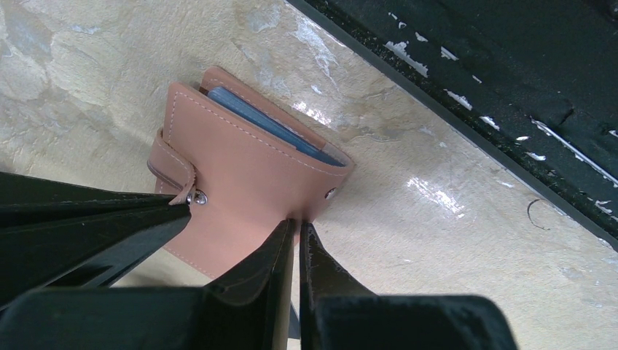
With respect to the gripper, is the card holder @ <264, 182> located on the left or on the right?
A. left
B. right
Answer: A. left
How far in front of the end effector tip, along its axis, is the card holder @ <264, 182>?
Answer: 0.3in.
